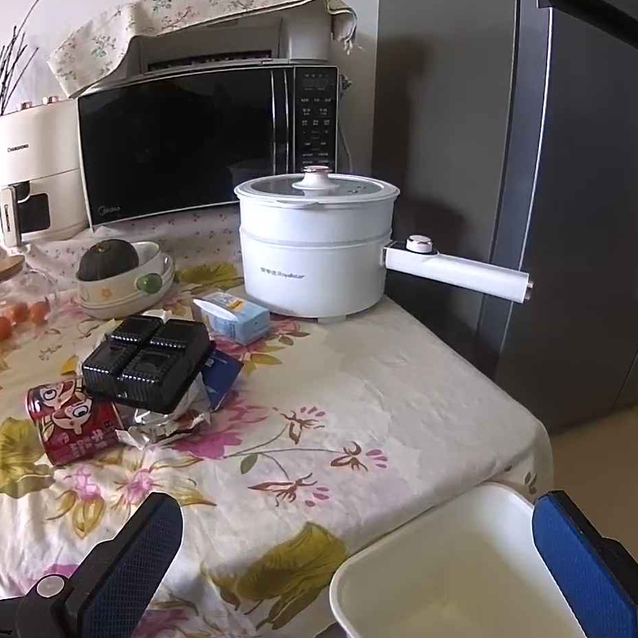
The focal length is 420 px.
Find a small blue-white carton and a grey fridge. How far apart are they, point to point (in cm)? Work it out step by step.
Small blue-white carton: pixel (232, 317), depth: about 51.2 cm
Grey fridge: pixel (596, 169), depth: about 47.2 cm
Difference across the image: about 53.8 cm
Depth difference = 51.2 - 47.2 = 4.0 cm
Total distance = sqrt(difference across the image^2 + depth difference^2) = sqrt(53.8^2 + 4.0^2) = 53.9 cm
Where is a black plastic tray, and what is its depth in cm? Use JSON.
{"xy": [147, 363], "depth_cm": 35.0}
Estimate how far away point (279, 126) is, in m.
0.600
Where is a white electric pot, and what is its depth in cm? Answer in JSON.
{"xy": [316, 251], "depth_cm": 50.8}
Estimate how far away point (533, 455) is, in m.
0.404
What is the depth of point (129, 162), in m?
0.553
